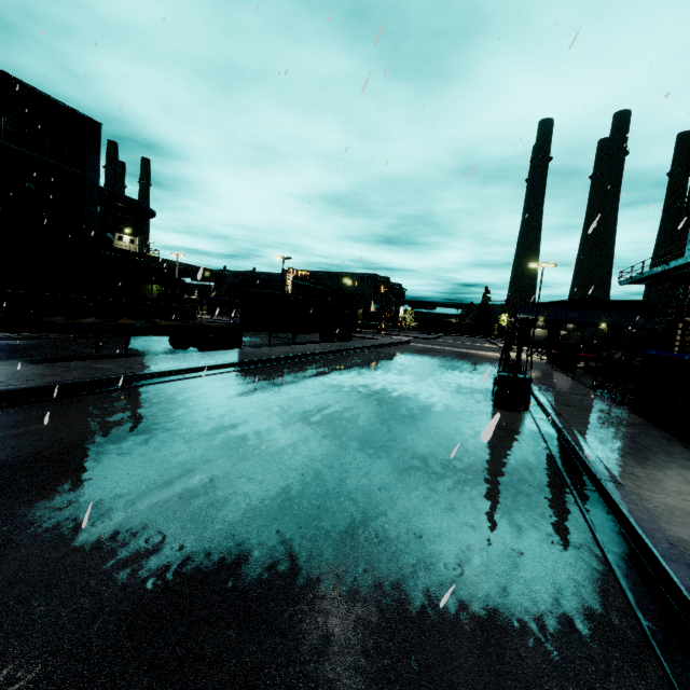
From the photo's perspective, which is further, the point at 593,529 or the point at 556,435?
the point at 556,435

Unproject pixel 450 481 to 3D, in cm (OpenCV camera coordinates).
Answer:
(176, 229, 579)

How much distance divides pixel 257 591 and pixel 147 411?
5984 millimetres

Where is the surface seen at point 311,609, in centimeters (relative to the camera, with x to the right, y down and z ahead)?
(-30, 231, 301)

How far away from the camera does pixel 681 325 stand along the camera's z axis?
85.5 feet

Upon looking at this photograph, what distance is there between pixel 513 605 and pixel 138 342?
2096 centimetres

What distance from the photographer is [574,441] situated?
776 centimetres

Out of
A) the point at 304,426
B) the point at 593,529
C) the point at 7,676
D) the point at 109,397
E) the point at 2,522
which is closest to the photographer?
the point at 7,676

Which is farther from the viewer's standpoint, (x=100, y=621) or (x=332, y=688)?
(x=100, y=621)

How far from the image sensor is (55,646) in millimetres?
2488

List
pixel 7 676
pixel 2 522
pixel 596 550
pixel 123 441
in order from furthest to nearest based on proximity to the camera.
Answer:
pixel 123 441
pixel 596 550
pixel 2 522
pixel 7 676

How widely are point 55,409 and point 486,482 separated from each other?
878cm

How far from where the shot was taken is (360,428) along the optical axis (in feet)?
26.6

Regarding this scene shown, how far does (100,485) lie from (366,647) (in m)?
3.95

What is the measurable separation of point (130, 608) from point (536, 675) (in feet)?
10.7

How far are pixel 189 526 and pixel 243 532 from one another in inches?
24.5

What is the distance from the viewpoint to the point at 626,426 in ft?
32.1

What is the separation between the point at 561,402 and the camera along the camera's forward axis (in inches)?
489

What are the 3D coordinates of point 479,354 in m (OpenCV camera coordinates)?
(14.46, 0.99, 37.16)

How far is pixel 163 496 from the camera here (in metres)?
4.51

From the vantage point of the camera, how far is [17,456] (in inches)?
204

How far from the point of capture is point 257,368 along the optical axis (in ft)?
48.7

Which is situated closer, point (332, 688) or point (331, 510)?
point (332, 688)
